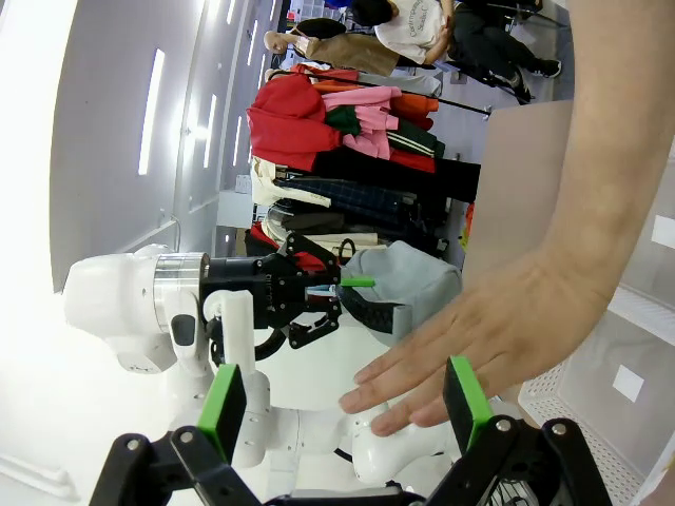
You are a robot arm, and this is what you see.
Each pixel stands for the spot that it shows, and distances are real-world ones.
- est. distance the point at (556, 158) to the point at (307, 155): 4 feet
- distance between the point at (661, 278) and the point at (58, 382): 8 feet
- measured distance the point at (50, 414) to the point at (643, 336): 9 feet
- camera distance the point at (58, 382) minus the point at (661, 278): 4 feet
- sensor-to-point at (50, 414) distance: 6 feet
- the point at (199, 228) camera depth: 14 feet
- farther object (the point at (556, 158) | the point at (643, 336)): The point at (556, 158)
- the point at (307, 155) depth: 6 feet
